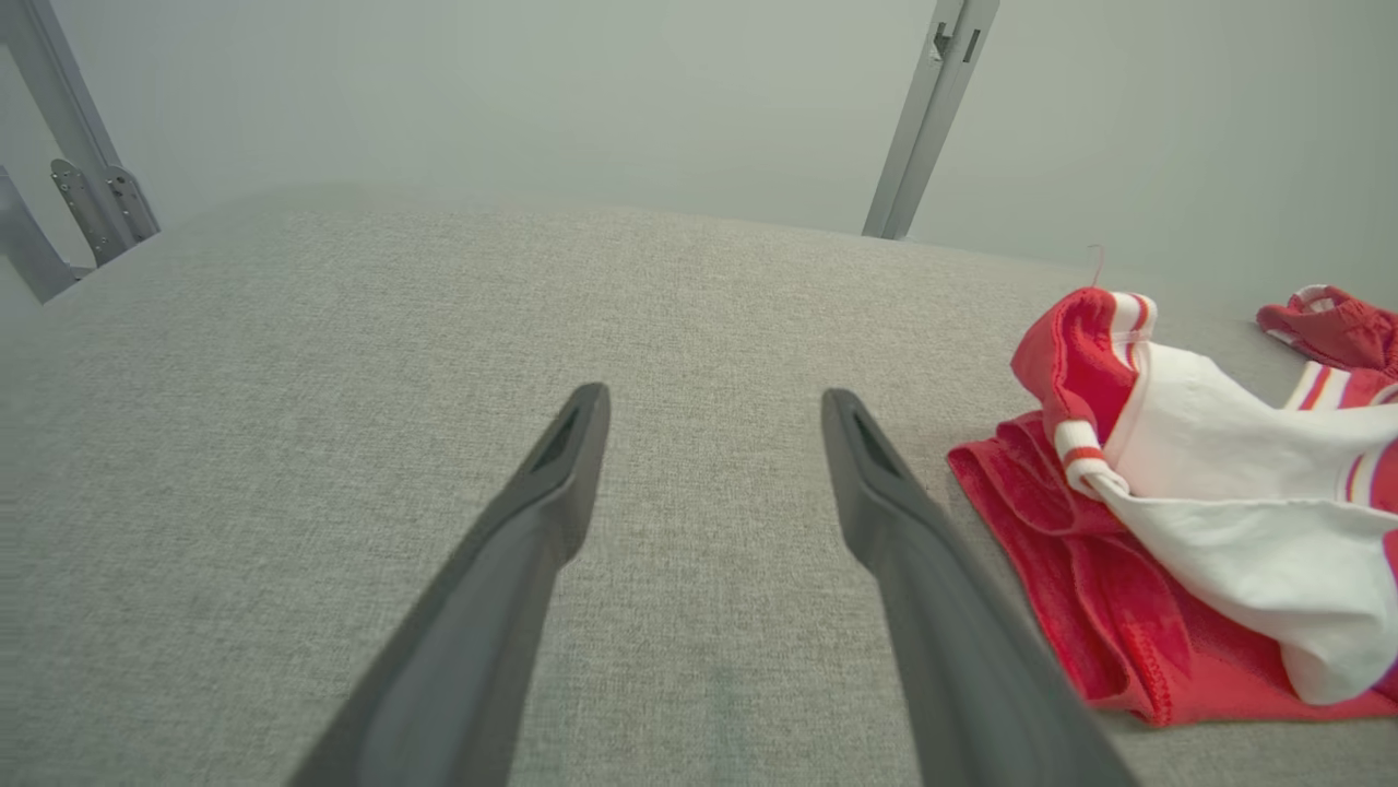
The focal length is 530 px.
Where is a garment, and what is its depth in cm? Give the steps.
Location: (1162, 659)
Endpoints: (1173, 350), (1173, 723)
Size in the image = 723 - 350 = 373 px
Actual size ~ 11.2 cm
Distance = focal length * actual size / size in the image = 530 * 11.2 / 373 = 15.9 cm
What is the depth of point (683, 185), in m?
0.66
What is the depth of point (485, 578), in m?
0.07
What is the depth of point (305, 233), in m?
0.31
